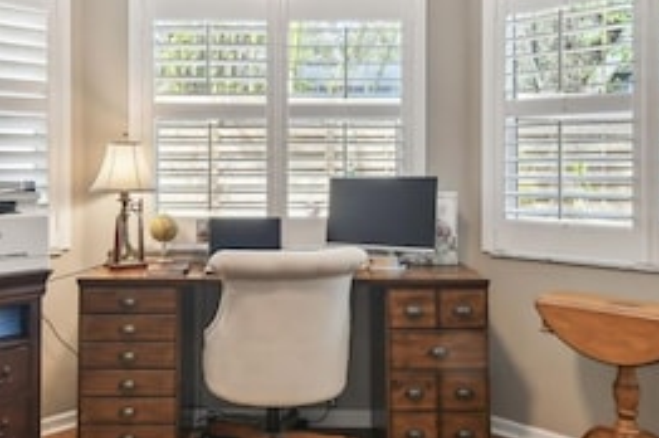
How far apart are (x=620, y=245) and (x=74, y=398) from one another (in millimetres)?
2542

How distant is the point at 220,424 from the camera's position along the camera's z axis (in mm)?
2812

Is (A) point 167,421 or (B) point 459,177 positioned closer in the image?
(A) point 167,421

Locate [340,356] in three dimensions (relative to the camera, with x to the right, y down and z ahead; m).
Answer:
(0.03, 0.51, 2.53)

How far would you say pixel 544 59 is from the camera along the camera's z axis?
288cm

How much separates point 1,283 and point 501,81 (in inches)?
90.2

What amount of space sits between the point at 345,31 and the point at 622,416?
1.96 metres

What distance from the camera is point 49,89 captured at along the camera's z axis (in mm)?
2852

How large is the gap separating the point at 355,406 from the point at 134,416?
42.2 inches

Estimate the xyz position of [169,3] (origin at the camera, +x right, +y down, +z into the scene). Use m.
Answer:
(-0.79, -1.05, 2.97)

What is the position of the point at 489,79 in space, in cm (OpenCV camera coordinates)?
(73, -67, 302)

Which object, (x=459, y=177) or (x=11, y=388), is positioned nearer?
(x=11, y=388)

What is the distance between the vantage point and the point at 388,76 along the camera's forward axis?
10.1 feet

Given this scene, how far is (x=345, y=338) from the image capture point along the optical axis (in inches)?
100

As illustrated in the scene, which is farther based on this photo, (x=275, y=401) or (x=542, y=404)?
(x=542, y=404)

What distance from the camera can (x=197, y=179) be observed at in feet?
10.0

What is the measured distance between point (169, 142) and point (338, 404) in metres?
1.49

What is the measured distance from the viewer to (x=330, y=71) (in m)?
3.06

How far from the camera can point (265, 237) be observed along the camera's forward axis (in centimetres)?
288

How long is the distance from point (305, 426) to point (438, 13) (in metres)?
2.04

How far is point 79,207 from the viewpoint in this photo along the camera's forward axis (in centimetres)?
302
